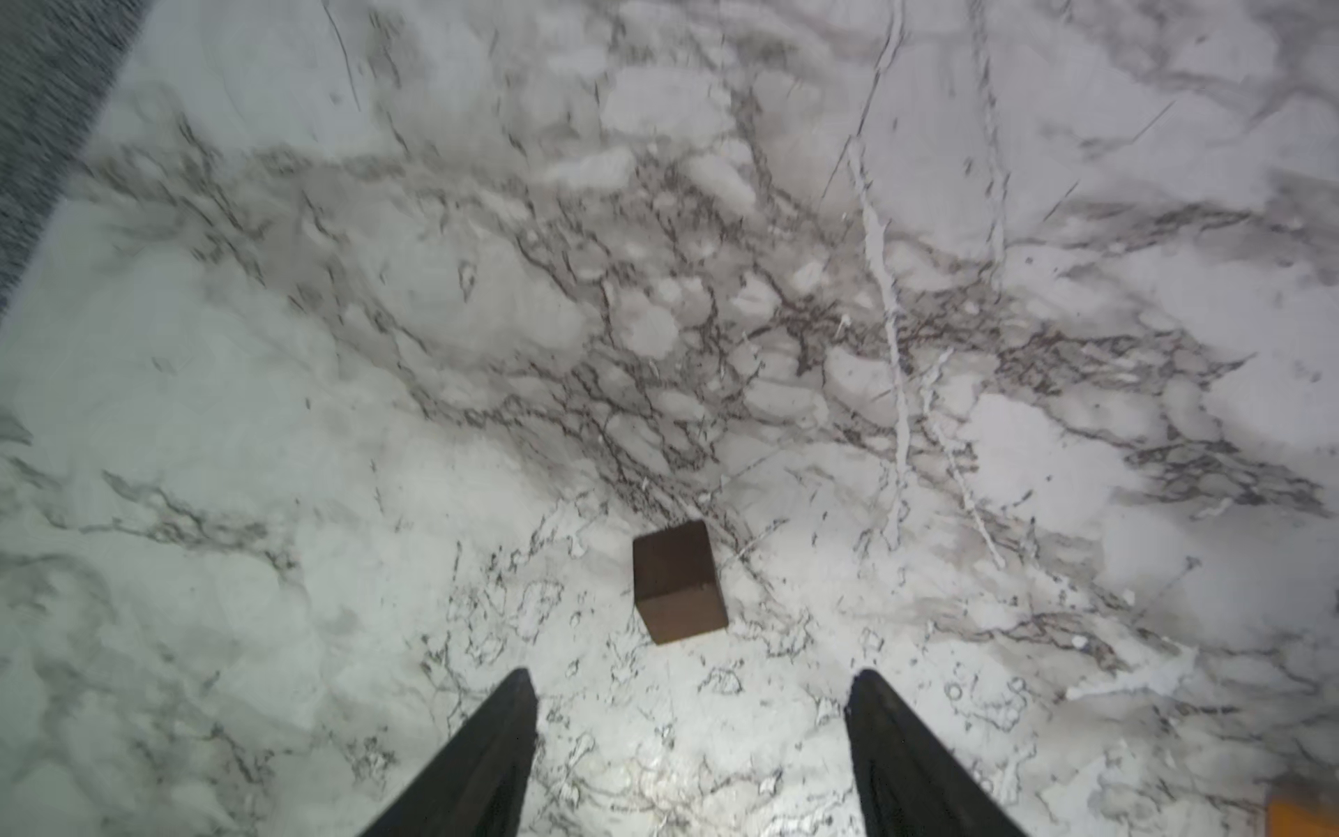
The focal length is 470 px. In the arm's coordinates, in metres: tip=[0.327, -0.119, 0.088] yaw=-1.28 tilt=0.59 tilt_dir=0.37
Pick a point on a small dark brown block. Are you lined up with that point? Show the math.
Small dark brown block: at (676, 588)
Where the gripper would land: (695, 608)
Gap right in the image ≈ -0.007 m
Gap up in the image ≈ 0.007 m
Image right, in the arm's axes = (cos(yaw), sin(yaw)) = (cos(-1.28), sin(-1.28)) = (0.287, -0.958)
Image up, in the arm's axes = (-sin(yaw), cos(yaw)) = (0.958, 0.287)
Move = gap right × image right + gap up × image up = -0.007 × (0.287, -0.958) + 0.007 × (0.958, 0.287) = (0.005, 0.009) m
Goal = tip + move = (0.327, -0.119) + (0.005, 0.009) = (0.332, -0.110) m
Distance to move = √(0.005² + 0.009²) = 0.010 m
Lined up (within 0.02 m)? 0.010 < 0.02, so yes
